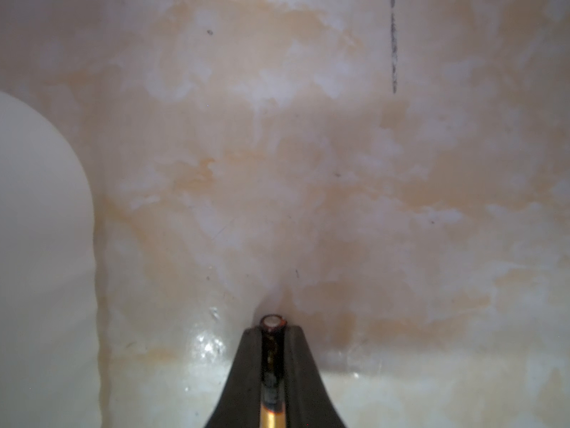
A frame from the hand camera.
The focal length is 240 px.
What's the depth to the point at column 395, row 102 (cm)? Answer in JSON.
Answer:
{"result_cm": 9.1}
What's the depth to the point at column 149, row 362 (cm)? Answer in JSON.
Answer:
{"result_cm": 9.9}
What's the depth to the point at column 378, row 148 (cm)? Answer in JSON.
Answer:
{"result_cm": 9.2}
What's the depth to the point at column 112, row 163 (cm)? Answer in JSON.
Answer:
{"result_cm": 8.9}
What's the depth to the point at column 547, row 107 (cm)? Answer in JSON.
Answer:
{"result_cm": 9.2}
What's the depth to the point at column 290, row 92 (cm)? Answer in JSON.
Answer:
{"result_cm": 8.9}
